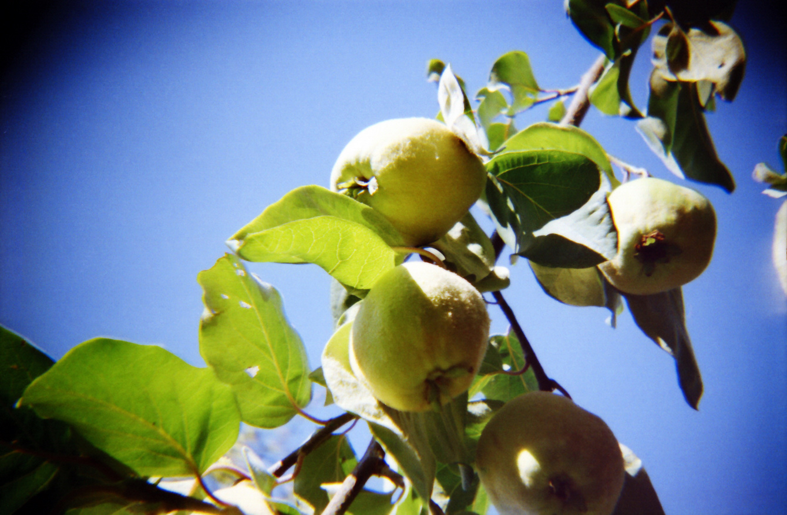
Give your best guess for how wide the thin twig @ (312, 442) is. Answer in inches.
0.3
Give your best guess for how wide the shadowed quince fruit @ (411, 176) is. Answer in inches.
2.5
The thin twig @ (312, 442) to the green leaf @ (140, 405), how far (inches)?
3.9
